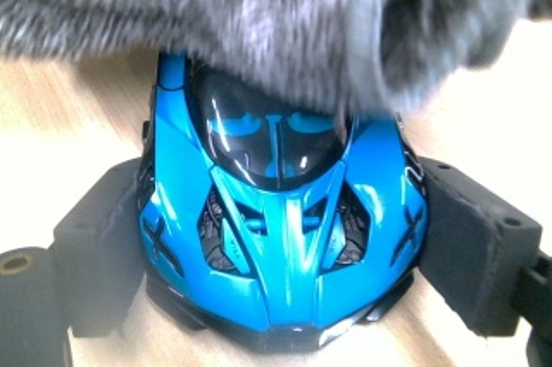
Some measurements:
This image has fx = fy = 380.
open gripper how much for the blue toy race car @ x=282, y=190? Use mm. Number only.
57

